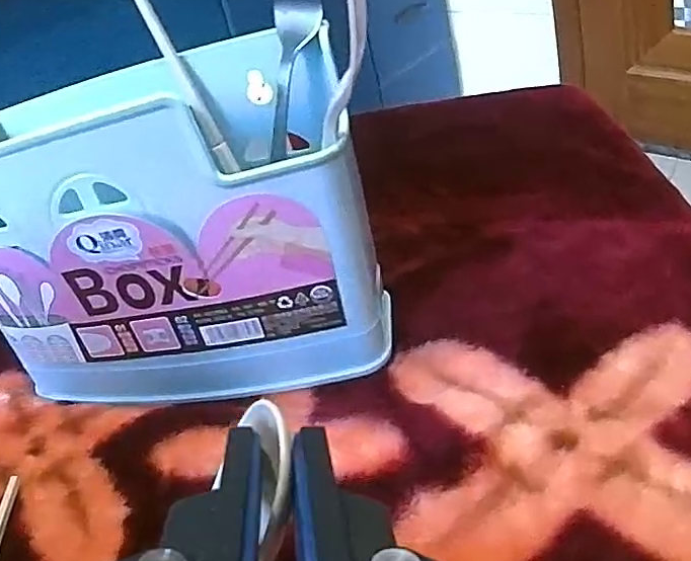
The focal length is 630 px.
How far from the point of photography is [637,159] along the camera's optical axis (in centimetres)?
37.6

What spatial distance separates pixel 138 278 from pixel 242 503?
0.560ft

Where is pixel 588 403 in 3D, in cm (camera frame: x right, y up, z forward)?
(9.8, -4.8, 23.2)

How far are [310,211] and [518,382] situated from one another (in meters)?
0.111

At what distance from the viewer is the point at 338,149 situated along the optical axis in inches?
8.70

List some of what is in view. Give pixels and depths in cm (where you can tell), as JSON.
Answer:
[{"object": "white plastic spoon", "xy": [269, 457]}, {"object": "pink label", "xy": [157, 234], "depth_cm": 22.7}]

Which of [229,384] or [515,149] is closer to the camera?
[229,384]

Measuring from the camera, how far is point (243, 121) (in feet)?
0.878

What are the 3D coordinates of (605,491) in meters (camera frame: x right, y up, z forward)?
(0.091, -0.071, 0.193)

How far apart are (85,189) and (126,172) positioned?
20mm

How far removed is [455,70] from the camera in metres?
1.635

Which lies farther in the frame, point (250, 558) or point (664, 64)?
point (664, 64)

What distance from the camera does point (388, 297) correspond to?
1.012ft

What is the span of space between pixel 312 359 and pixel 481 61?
152.2 centimetres

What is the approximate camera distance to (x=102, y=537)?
0.698 ft

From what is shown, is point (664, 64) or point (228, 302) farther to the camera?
point (664, 64)

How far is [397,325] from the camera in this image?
295 millimetres

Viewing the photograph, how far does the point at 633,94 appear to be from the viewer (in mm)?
1390
